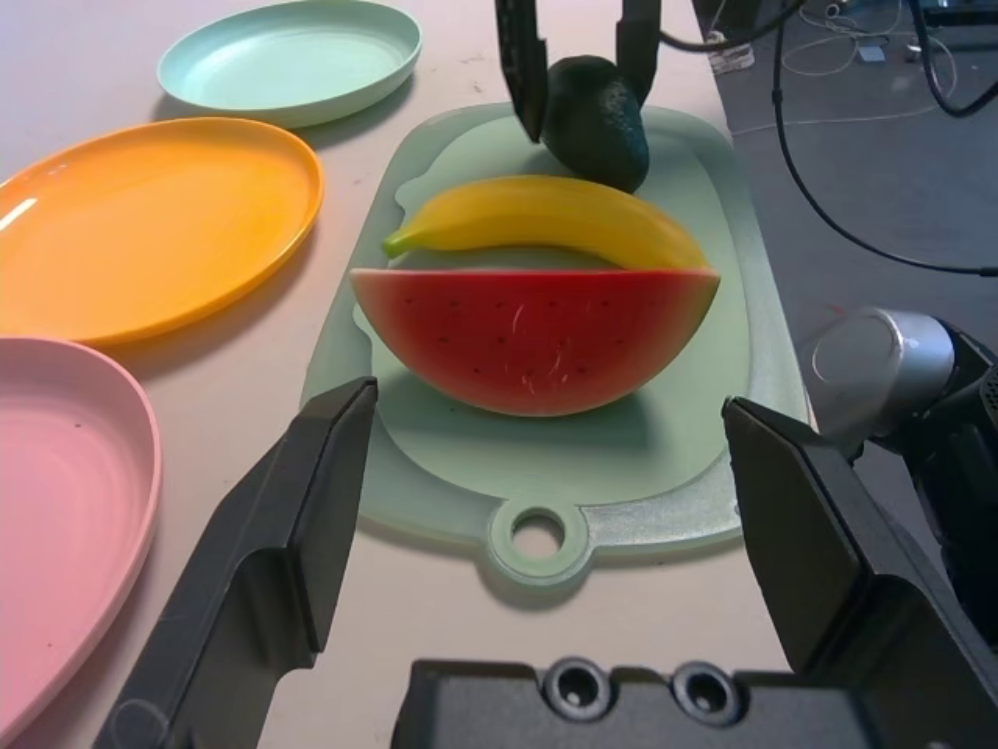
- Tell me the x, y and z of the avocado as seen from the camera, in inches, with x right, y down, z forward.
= (2.1, -5.3, 13.3)
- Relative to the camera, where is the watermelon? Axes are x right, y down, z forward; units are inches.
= (0.2, -0.5, 8.8)
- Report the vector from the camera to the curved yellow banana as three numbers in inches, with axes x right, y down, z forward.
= (1.2, -3.4, 12.5)
